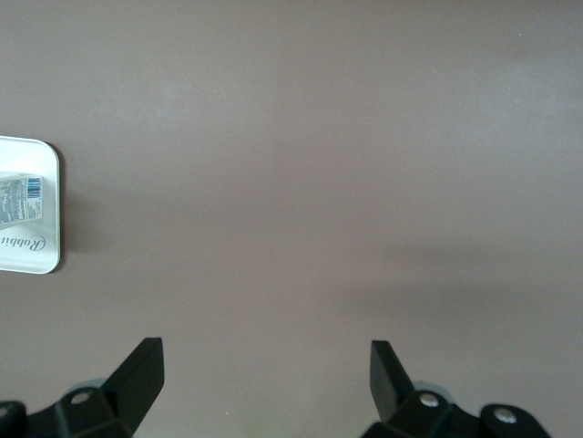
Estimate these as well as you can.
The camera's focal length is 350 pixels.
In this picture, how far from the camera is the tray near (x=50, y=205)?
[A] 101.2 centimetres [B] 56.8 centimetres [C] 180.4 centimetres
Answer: [B] 56.8 centimetres
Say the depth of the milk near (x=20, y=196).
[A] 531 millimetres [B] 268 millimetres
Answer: [A] 531 millimetres
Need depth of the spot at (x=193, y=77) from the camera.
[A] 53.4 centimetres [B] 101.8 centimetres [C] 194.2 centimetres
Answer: [A] 53.4 centimetres
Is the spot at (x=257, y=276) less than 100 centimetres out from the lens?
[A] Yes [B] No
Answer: [A] Yes
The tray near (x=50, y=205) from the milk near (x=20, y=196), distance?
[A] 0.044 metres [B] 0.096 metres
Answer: [A] 0.044 metres
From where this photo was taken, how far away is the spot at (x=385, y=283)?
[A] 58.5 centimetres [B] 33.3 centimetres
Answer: [A] 58.5 centimetres
